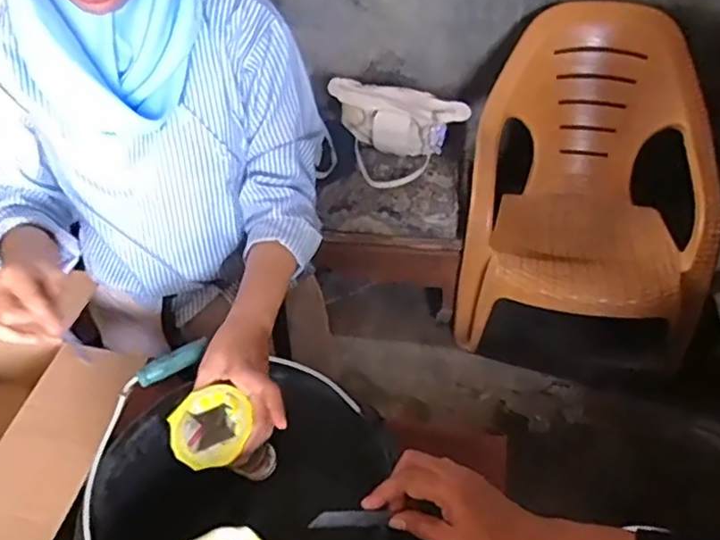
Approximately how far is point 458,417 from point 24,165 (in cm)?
121.3

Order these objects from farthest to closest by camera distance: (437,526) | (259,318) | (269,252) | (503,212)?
(503,212) > (269,252) > (259,318) > (437,526)

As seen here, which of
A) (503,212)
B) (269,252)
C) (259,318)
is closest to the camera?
(259,318)

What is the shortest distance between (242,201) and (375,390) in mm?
1017

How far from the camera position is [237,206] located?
0.76 m

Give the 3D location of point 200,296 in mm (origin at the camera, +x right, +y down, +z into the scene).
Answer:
(-212, 36, 849)

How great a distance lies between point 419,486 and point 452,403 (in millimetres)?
1186

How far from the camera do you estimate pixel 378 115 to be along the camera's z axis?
1.77 metres

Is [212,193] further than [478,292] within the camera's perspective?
No

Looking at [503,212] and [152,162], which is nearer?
[152,162]

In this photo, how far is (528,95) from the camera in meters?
1.75

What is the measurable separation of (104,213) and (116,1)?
0.25 metres

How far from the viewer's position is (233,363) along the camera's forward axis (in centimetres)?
57.8

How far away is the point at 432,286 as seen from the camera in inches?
68.67

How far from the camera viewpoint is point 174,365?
2.099ft

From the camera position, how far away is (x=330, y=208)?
163.4cm

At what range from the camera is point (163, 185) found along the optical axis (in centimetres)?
73.2

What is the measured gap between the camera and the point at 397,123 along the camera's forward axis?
1.76m

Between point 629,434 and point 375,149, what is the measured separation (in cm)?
100.5

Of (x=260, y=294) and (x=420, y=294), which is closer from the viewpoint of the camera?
(x=260, y=294)

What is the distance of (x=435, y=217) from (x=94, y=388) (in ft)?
3.44

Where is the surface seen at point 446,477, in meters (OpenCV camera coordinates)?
(0.070, 0.169, 0.521)

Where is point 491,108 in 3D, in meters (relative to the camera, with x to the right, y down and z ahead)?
(0.347, -0.426, 1.676)
